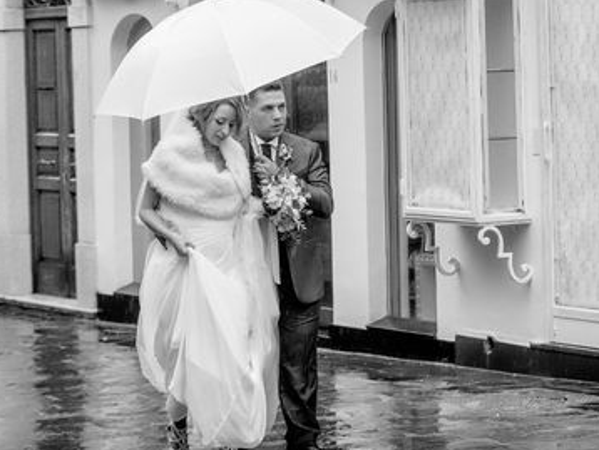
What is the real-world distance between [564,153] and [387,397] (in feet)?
6.00

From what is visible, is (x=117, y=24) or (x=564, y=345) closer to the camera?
(x=564, y=345)

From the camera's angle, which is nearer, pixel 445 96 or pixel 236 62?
pixel 236 62

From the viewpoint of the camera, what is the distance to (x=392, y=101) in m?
14.4

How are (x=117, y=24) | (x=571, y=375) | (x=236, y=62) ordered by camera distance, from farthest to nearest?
1. (x=117, y=24)
2. (x=571, y=375)
3. (x=236, y=62)

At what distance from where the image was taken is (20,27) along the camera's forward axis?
60.5 ft

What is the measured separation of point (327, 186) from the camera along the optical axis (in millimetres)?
10128

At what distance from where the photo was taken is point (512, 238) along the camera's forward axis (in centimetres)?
1310

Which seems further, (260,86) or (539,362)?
(539,362)

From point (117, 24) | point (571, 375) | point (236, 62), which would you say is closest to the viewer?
point (236, 62)

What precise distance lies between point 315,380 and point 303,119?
17.4 feet

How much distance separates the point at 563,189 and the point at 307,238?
310cm

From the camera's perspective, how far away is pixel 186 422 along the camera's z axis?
1031cm

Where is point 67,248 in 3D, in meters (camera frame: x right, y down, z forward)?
(-1.99, 0.20, 18.06)

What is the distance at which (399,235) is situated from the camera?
47.4ft

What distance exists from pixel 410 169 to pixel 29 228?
6095 millimetres

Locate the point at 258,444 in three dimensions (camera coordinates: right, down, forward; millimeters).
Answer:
(-192, 1025, 9874)

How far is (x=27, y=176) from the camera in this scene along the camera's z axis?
1850 centimetres

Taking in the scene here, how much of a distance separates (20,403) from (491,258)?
3.08 metres

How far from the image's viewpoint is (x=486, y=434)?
11047 mm

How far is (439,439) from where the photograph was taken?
10988mm

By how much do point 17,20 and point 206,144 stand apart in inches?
345

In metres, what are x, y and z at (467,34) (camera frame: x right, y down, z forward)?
(1.02, -1.16, 12.78)
